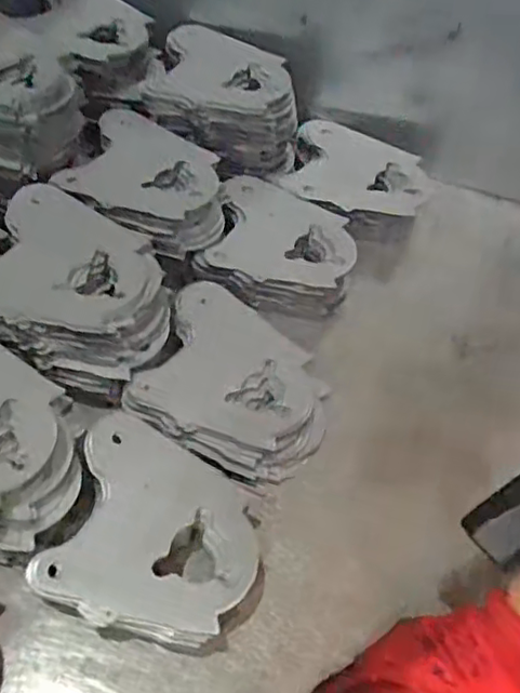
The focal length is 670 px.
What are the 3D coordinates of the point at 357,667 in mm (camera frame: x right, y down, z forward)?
(58, 193, 422)

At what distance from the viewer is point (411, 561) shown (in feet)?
1.730

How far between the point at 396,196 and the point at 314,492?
12.98 inches

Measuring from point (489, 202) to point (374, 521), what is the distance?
0.414 m

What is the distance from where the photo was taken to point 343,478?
0.557 meters

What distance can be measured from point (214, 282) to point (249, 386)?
110 mm

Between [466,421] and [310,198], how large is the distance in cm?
26.5

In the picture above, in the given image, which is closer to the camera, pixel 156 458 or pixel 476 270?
pixel 156 458

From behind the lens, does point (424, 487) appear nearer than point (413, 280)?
Yes

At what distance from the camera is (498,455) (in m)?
0.581

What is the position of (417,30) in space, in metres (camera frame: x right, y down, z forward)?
(0.161, -0.321, 0.664)

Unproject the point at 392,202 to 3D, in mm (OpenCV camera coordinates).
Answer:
(138, -150, 692)

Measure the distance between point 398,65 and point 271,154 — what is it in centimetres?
16.8

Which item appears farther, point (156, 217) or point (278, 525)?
point (156, 217)

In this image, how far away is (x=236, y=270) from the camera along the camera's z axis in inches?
24.24

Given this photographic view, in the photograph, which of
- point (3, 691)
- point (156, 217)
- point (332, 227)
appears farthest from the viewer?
point (332, 227)

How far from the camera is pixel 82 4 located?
73.0 centimetres

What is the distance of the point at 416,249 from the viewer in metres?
0.680

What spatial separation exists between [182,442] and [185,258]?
17.9cm

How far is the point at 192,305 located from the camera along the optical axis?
1.955 feet

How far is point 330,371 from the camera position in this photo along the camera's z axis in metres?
0.601

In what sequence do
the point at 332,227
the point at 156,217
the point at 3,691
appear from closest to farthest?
the point at 3,691 → the point at 156,217 → the point at 332,227

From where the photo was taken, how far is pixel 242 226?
25.38 inches
